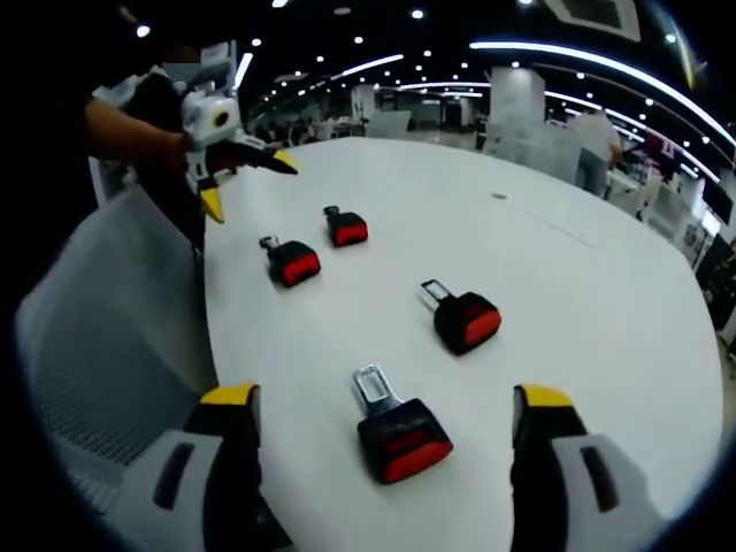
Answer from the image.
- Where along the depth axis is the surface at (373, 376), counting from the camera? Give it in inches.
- 7.1 inches
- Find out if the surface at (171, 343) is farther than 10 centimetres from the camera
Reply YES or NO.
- YES
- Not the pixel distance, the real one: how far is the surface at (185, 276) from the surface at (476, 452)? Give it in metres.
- 0.404 metres
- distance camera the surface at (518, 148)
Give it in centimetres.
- 95.0 centimetres
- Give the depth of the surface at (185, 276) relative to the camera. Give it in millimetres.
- 280 millimetres
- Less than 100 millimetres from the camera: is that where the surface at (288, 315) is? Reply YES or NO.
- NO
